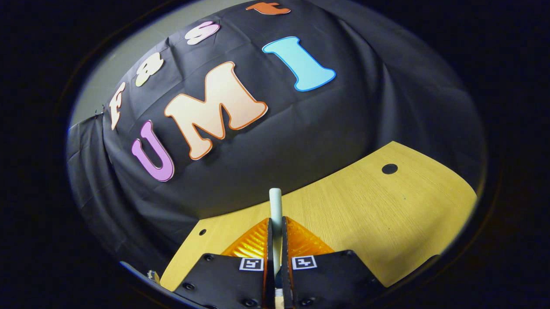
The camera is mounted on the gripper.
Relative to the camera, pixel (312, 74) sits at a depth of 41.4 centimeters.
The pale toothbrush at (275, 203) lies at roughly 13.5 centimeters from the camera.
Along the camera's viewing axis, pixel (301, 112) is 44.9 centimeters out.
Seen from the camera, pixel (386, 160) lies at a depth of 38.4 centimeters.
